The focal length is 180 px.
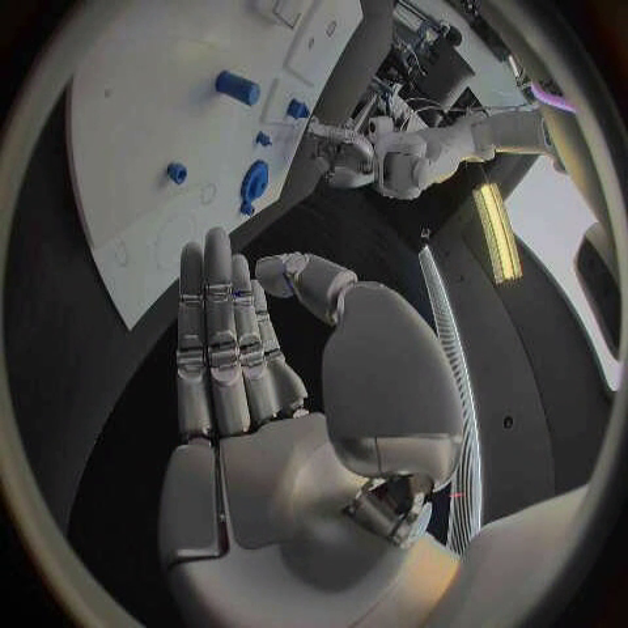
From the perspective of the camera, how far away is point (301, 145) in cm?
35.4

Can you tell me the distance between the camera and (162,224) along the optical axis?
0.448 feet

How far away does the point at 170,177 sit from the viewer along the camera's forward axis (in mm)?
104

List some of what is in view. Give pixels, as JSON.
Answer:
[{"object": "board", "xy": [130, 157]}]

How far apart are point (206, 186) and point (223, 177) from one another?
2.9cm

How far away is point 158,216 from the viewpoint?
0.414ft

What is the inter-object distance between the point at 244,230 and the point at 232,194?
13.4cm

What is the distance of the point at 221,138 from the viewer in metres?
0.143

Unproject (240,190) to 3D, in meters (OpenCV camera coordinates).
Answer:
(-0.111, -0.158, 0.244)

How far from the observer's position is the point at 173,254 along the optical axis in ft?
0.580

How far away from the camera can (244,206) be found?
0.268m

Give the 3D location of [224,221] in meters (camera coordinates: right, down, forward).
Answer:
(-0.138, -0.119, 0.253)

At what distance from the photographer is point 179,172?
0.102 m

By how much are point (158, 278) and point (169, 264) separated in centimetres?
1.9
